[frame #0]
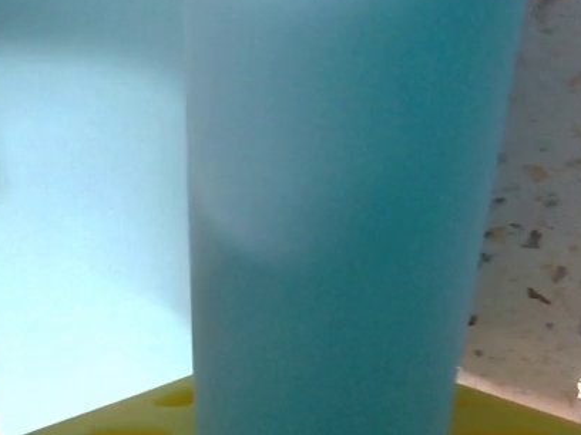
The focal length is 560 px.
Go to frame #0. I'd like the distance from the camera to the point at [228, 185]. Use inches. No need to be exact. 2
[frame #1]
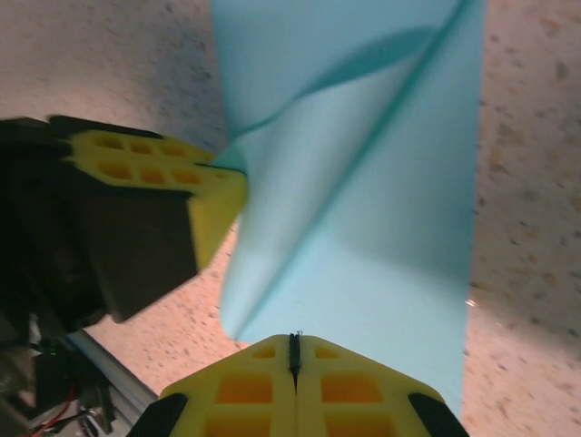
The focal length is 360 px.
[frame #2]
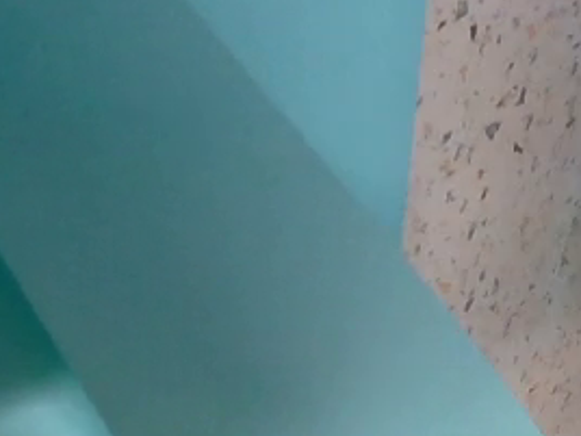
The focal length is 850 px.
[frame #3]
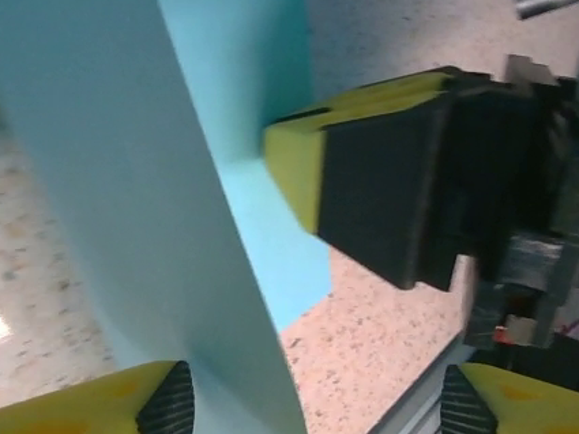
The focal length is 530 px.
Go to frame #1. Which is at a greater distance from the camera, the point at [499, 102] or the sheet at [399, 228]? sheet at [399, 228]
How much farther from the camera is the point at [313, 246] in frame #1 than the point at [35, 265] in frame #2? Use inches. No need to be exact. 2
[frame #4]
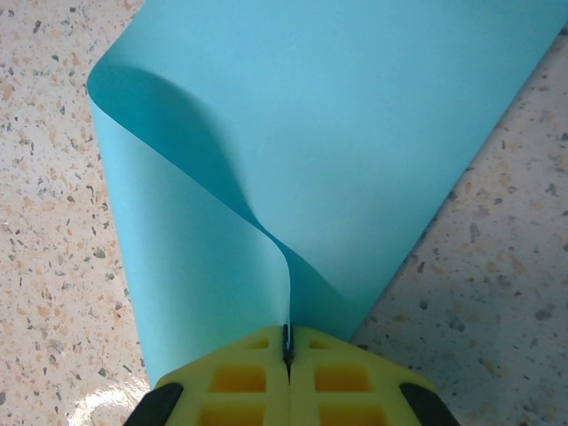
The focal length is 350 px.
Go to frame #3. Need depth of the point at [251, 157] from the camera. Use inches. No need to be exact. 7
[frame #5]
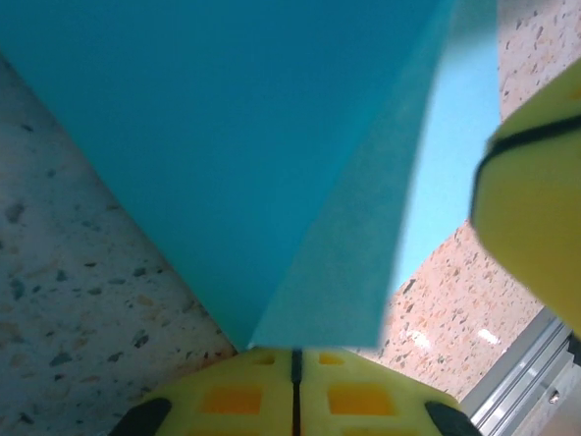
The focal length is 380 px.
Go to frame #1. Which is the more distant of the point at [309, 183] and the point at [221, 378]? point at [309, 183]
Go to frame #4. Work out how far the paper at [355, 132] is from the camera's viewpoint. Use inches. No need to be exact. 3
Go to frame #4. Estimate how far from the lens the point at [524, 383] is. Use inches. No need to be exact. 3
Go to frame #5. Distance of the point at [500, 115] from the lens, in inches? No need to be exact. 4
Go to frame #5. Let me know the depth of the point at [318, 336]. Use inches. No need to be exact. 3
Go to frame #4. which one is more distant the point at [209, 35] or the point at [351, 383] point at [209, 35]
